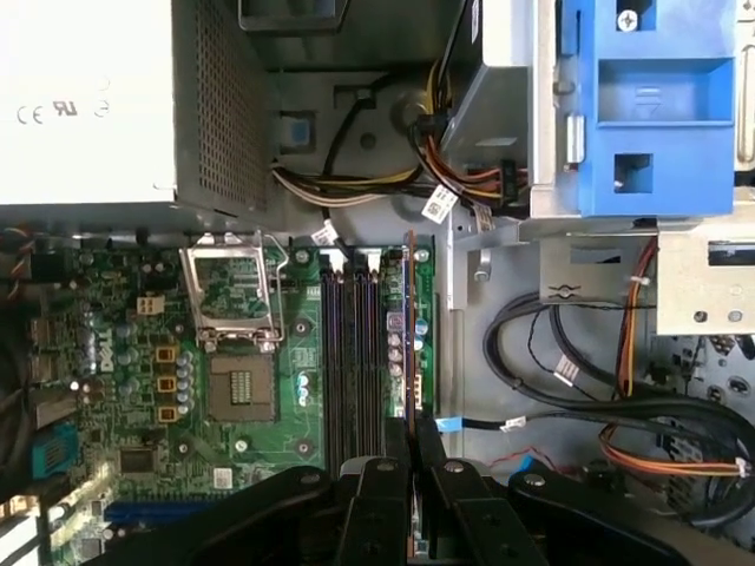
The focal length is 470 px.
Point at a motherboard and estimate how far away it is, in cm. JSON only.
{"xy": [192, 412], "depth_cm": 28.7}
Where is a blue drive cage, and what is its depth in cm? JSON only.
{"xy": [651, 71], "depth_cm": 12.9}
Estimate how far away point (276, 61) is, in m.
0.27
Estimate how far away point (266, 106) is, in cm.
25.2
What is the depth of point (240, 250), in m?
0.26
